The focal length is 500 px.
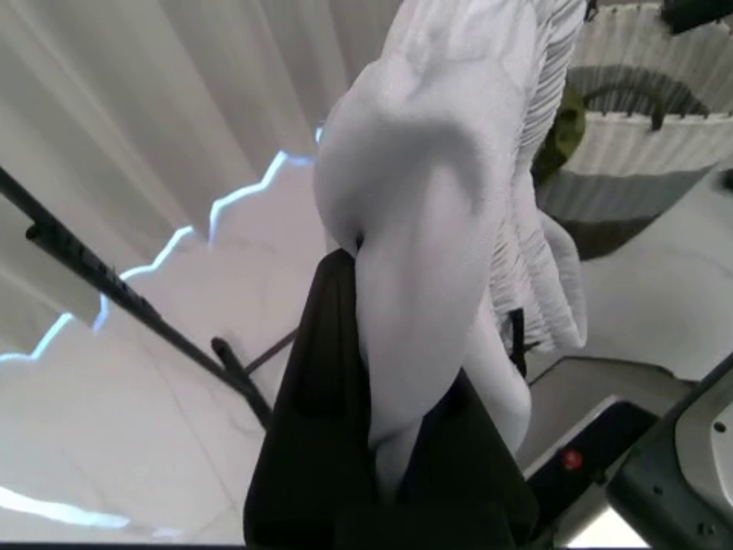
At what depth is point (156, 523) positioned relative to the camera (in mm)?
1072

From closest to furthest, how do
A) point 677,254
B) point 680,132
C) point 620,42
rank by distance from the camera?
point 680,132 < point 620,42 < point 677,254

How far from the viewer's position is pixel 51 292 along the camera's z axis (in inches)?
48.94

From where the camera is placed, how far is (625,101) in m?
1.157

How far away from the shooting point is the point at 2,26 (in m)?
0.876

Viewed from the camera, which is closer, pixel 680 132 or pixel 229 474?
pixel 680 132

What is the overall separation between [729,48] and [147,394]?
141.4 centimetres

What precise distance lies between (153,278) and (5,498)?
670 mm

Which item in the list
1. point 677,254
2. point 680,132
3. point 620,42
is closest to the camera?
point 680,132

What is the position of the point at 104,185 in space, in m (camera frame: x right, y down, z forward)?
(-0.673, -0.231, 1.217)

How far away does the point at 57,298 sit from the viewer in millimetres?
1263

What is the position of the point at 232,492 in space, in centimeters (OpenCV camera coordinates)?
(-29.8, 48.5, 107.9)

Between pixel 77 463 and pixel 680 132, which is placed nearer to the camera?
pixel 680 132

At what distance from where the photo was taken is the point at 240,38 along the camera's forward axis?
119.8 centimetres

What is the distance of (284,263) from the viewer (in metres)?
1.373

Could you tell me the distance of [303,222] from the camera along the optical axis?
4.704 feet

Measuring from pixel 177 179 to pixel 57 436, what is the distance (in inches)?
29.57

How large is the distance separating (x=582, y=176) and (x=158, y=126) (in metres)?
0.970

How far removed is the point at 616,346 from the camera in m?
1.125

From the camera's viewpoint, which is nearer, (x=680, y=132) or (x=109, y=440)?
(x=680, y=132)

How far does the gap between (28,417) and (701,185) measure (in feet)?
5.984

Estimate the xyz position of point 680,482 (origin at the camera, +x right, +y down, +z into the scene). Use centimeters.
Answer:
(22.2, 14.8, 37.6)

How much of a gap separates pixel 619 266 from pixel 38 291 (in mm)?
1441
